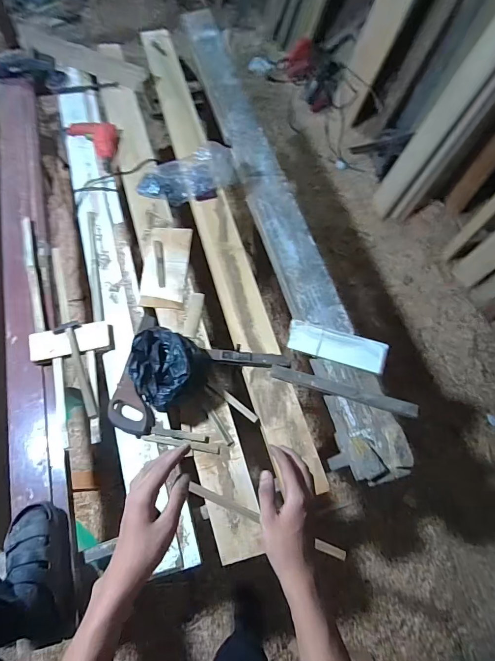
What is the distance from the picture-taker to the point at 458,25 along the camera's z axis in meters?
1.795

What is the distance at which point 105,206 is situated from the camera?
128.1 cm

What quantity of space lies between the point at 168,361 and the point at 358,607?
1105 millimetres

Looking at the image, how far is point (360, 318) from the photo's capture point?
184.2cm

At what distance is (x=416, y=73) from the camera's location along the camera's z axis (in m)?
2.007

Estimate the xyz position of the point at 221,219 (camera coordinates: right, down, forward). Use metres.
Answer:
(-0.091, -0.363, 1.303)

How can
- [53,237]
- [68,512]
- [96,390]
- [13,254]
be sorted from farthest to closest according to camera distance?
1. [53,237]
2. [13,254]
3. [96,390]
4. [68,512]

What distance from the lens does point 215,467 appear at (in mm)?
908

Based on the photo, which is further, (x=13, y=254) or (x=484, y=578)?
(x=484, y=578)

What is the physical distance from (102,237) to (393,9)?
172.8 cm

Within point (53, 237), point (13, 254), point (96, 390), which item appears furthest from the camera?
point (53, 237)

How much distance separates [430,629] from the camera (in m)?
1.248

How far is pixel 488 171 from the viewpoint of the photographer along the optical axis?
1.819 meters

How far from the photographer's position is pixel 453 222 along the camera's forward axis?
1.970m

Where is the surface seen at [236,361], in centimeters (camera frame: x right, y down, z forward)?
(-3.2, 8.9, 101.9)

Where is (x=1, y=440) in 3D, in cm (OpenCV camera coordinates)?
(-63.6, 28.5, 92.3)

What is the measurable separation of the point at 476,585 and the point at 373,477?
87.0cm

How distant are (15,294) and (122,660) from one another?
1.208m

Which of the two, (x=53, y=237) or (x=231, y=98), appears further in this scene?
(x=53, y=237)

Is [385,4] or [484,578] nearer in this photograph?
[484,578]

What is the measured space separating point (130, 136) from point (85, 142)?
0.538 feet

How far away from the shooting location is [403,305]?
178.0 cm

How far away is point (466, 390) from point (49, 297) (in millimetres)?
1624
